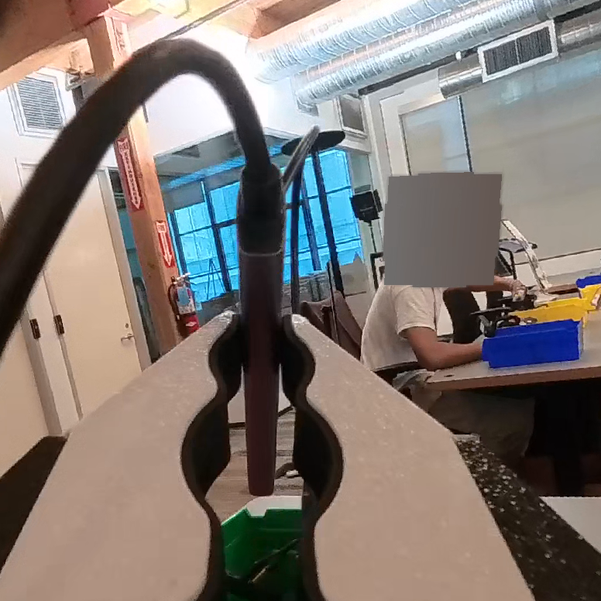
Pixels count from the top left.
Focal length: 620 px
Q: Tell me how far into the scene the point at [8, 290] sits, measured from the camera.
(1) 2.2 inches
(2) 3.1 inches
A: 1
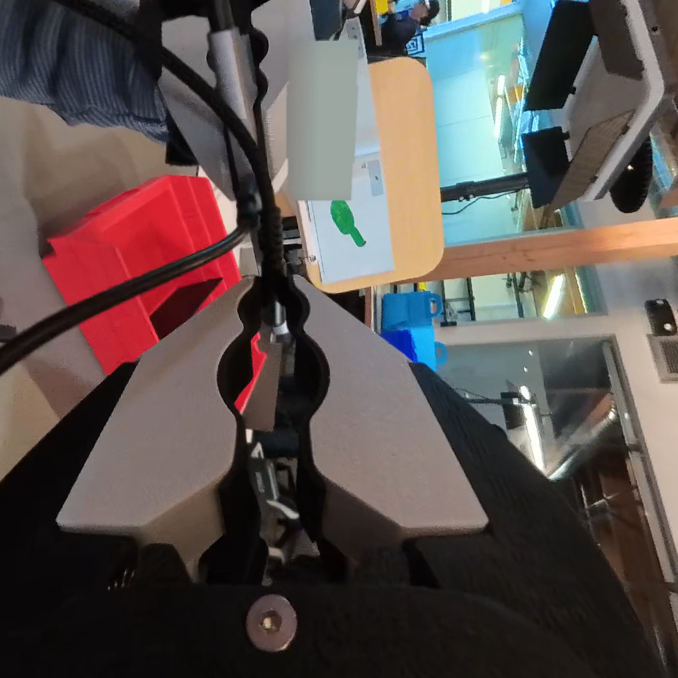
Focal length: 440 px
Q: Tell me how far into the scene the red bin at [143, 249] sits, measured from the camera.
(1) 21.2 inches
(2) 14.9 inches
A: 1
